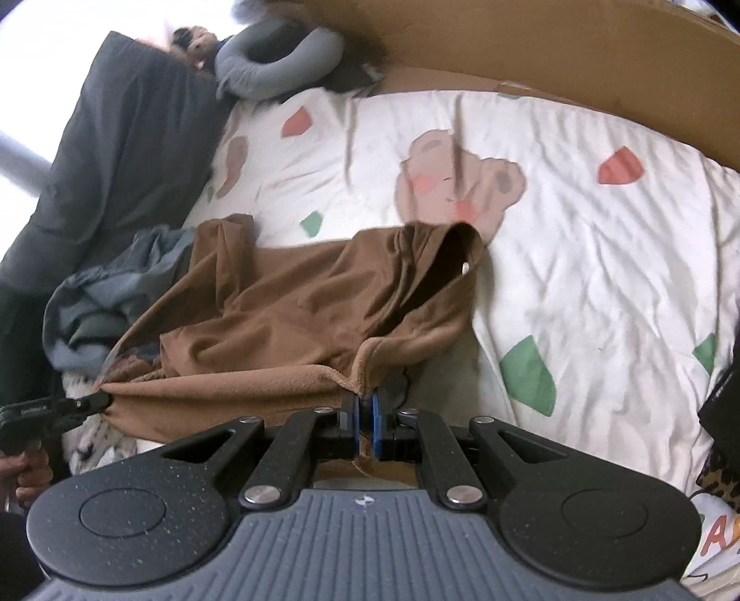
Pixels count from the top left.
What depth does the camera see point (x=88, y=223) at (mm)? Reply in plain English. Looking through the camera, point (x=88, y=223) is about 568 millimeters away.
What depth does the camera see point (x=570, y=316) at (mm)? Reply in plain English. Point (x=570, y=316) appears at a camera distance of 287 millimeters.
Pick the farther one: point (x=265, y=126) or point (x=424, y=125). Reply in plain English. Looking at point (x=265, y=126) and point (x=424, y=125), the one further back is point (x=265, y=126).
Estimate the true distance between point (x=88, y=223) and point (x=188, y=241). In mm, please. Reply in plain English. The direct distance between point (x=88, y=223) and point (x=188, y=241) works out to 297 millimeters.
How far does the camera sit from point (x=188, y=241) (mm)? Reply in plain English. Relative to the camera, point (x=188, y=241) sits at a depth of 576 millimeters.
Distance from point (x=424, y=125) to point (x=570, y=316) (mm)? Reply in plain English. The vector from point (x=570, y=316) to point (x=424, y=125) has a length of 351 millimeters.
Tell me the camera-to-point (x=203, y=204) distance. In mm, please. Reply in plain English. Point (x=203, y=204) lies at roughly 677 millimeters from the camera.
